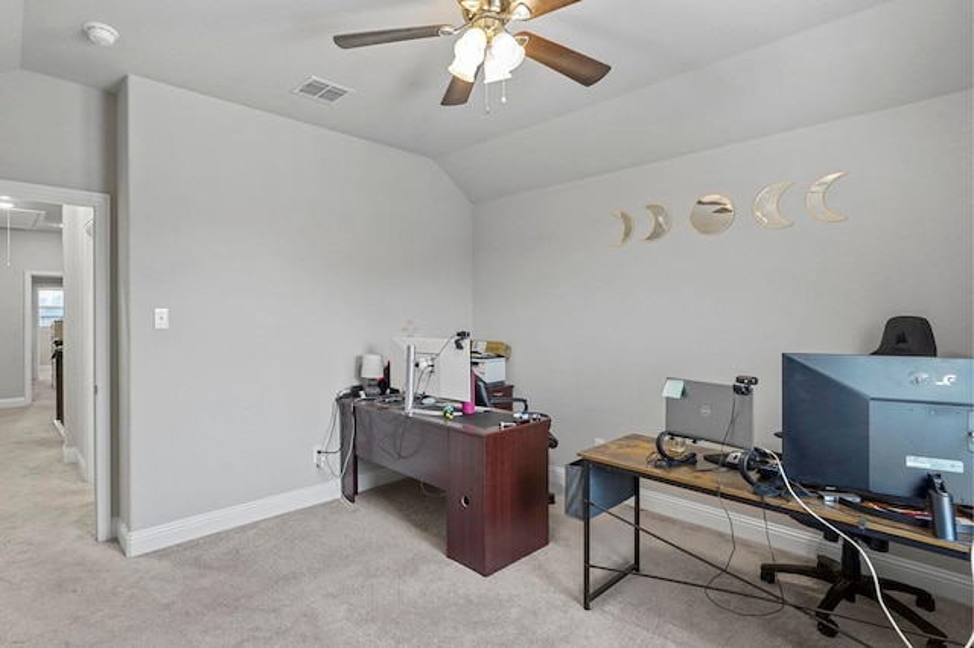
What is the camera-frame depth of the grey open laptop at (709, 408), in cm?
203.7
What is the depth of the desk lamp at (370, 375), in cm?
375.0
